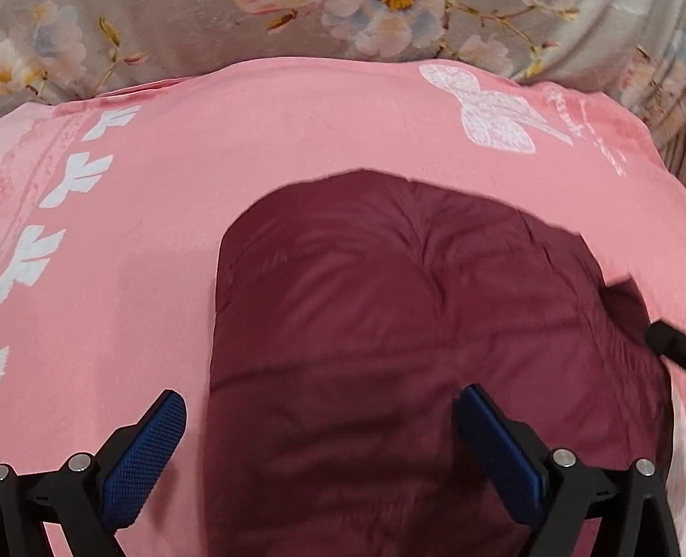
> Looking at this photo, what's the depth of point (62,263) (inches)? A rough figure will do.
10
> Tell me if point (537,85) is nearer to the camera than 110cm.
Yes
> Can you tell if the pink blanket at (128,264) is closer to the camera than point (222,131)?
Yes
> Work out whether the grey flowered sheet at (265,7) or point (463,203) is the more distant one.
grey flowered sheet at (265,7)
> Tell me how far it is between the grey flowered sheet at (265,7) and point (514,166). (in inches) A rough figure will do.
17
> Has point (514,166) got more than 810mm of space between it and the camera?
No
